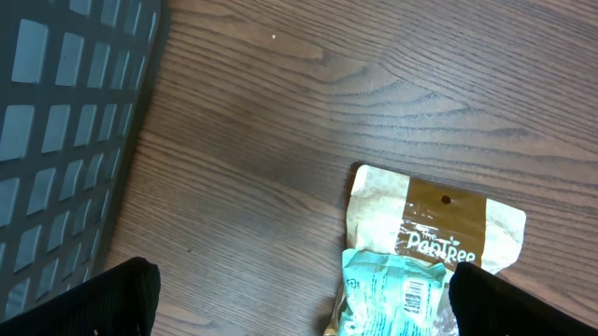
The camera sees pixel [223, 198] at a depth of 28.3 cm.
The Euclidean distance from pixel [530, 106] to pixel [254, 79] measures 23.4 cm.
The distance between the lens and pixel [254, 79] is 26.3 cm.
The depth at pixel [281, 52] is 25.8 cm.
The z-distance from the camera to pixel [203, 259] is 29.6 cm.
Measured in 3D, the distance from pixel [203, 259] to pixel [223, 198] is 6.7 cm.
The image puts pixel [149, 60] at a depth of 24.7 cm.
